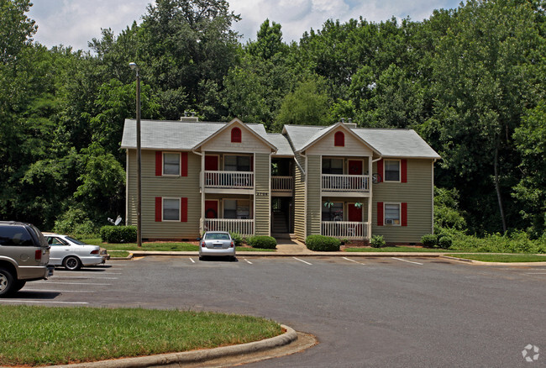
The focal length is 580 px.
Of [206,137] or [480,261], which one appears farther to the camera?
[206,137]

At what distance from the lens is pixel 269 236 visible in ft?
113

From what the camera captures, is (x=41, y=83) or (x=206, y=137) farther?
(x=41, y=83)

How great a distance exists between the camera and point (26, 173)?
4331 centimetres

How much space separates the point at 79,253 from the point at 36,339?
13996mm

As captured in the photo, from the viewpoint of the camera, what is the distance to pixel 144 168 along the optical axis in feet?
118

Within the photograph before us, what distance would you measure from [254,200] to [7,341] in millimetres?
27844

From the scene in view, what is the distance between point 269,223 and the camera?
119 feet

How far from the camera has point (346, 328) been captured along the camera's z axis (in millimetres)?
11359

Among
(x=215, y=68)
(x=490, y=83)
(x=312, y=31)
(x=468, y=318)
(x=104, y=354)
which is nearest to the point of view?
(x=104, y=354)

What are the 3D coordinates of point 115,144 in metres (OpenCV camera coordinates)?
(-12.32, -3.05, 45.47)

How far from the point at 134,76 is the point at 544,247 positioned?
3501 cm

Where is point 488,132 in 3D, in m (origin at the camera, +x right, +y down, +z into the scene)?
(16.41, -3.93, 44.28)

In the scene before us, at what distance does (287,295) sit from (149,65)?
44.4 metres

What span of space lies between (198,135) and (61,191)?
558 inches

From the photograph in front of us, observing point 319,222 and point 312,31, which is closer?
point 319,222

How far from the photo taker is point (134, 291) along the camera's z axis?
52.5 feet

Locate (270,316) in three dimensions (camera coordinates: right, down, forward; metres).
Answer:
(-0.05, 2.87, 12.63)

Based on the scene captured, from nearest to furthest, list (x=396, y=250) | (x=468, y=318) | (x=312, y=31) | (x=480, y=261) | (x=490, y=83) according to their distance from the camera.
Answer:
(x=468, y=318) → (x=480, y=261) → (x=396, y=250) → (x=490, y=83) → (x=312, y=31)

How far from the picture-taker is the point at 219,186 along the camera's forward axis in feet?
117

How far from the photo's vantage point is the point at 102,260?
2241 centimetres

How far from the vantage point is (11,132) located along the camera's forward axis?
143 ft

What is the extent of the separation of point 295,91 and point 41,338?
53.6 metres
